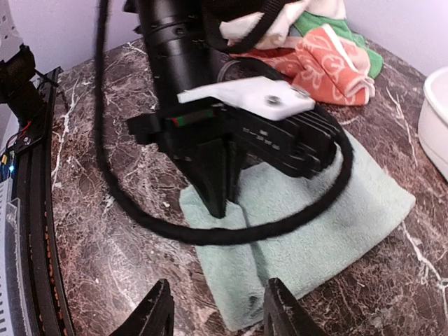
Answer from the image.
(1) How far is the cloth at pixel x=305, y=257 from the end effector fingertips? Answer in cm. Just the number.
Solution: 11.0
(2) How far ahead of your fingertips is the towel at pixel x=325, y=66, counting only the way the gripper faces? Answer in cm. Just the number.
Solution: 26.1
(3) Relative to the hand, does the towel at pixel x=325, y=66 fall on the left or right?
Solution: right
(4) Give the up/down error between the gripper's forward axis and the towel at pixel x=325, y=66, measured in the wrist camera view. Answer in cm. Just the number. Use signs: + is down.
Solution: -9.1
